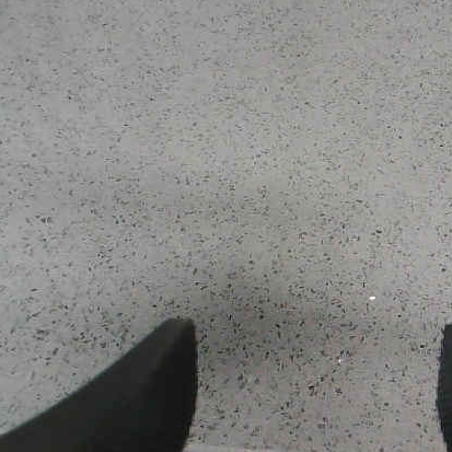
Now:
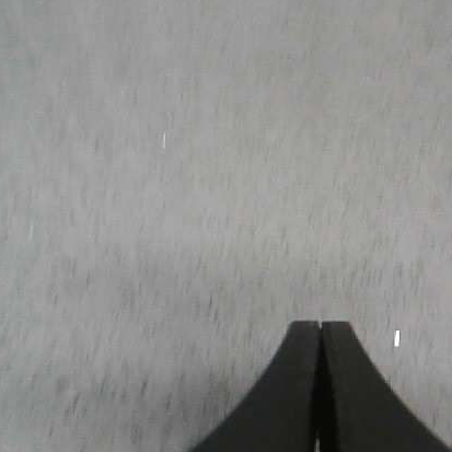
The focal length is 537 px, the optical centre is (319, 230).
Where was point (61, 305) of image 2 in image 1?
[35, 265]
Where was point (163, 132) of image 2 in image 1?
[139, 87]
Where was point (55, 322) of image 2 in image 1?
[28, 281]
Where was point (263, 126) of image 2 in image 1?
[243, 85]
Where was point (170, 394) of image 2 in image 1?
hidden
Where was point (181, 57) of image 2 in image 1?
[157, 6]
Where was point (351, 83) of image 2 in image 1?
[335, 44]
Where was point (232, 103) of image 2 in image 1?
[211, 59]
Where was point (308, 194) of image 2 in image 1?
[287, 159]
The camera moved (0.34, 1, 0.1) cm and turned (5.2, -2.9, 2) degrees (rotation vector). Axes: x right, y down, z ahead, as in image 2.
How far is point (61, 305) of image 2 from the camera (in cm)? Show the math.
Same point in image 1: (35, 265)
Lens distortion: small
Corrected for the turn = (35, 265) rotated by (-5.2, 2.9, -2) degrees = (68, 322)
Disparity in y = 322 - 305 = 17 px
Pixels from centre = 322 - 230 = 92 px
Depth = (focal length · move down - pixels from centre · move ahead) / disparity = (537 · 1 - 92 · 0.1) / 17 = (537 - 9.2) / 17 = 527.8 / 17 = 31.0 cm
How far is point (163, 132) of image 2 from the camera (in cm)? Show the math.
Same point in image 1: (139, 87)
Lens distortion: small
Corrected for the turn = (139, 87) rotated by (-5.2, 2.9, -2) degrees = (168, 146)
Disparity in y = 146 - 132 = 14 px
Pixels from centre = 146 - 230 = -84 px
Depth = (focal length · move down - pixels from centre · move ahead) / disparity = (537 · 1 - (-84) · 0.1) / 14 = (537 - (-8.4)) / 14 = 545.4 / 14 = 39.0 cm
